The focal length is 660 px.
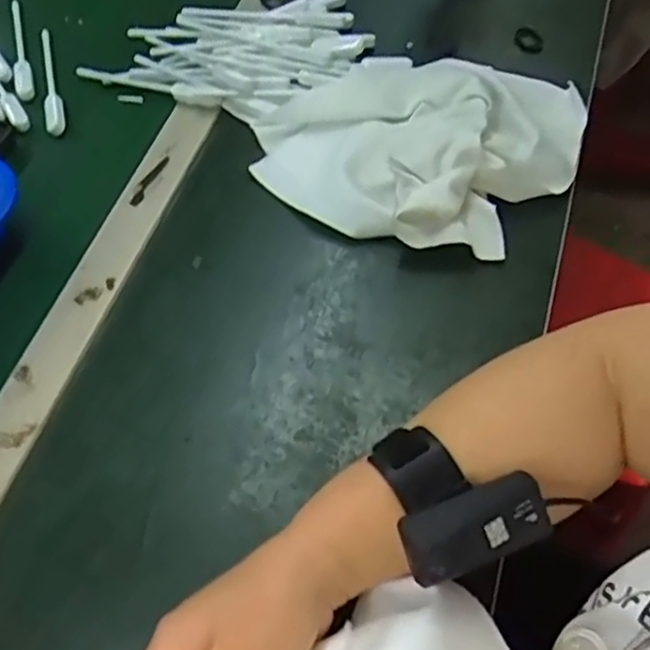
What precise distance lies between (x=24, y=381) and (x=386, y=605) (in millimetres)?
279

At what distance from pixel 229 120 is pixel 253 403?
265 millimetres

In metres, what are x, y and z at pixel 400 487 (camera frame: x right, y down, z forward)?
(0.038, 0.081, 0.332)

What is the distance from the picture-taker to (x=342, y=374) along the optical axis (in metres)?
0.438

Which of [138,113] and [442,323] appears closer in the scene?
[442,323]

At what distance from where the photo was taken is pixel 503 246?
47.3 centimetres

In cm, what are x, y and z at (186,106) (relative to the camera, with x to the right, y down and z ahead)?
(-12.0, -18.9, 57.0)

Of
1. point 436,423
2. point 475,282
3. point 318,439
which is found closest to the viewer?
point 436,423

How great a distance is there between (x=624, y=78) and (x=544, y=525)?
46.30 inches

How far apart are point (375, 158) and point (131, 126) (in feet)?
0.753

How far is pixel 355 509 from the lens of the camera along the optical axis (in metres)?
0.331

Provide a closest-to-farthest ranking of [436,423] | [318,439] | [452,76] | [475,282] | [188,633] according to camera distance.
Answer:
[188,633] → [436,423] → [318,439] → [475,282] → [452,76]

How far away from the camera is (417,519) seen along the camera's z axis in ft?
1.024

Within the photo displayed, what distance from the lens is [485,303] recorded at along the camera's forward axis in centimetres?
45.3

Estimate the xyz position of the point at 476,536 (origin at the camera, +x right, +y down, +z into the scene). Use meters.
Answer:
(0.068, 0.095, 0.298)

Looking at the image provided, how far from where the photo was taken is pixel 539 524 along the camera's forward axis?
314mm

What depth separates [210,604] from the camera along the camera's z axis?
0.309 meters

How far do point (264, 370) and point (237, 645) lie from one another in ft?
0.600

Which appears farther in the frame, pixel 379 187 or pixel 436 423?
pixel 379 187

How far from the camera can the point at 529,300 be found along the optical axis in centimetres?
44.8

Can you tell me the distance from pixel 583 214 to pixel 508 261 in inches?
38.45

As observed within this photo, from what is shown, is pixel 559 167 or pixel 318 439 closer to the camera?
pixel 318 439

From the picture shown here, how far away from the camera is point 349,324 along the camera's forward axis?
461 millimetres
